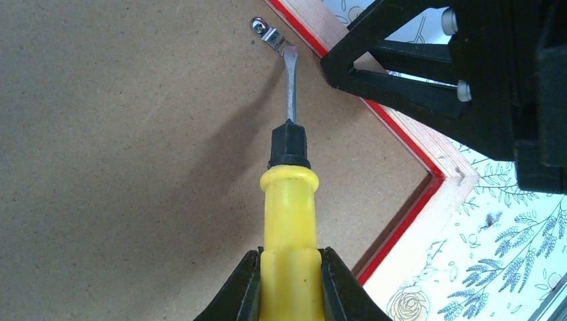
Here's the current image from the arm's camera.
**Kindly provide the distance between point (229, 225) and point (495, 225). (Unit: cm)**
It's about 15.8 cm.

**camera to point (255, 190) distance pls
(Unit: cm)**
Estimated at 13.1 cm.

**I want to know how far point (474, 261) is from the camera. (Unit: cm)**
About 16.9 cm.

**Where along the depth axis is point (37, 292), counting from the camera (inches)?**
Somewhere near 4.4 in.

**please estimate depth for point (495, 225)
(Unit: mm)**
Roughly 172 mm.

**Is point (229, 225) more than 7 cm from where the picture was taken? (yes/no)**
yes

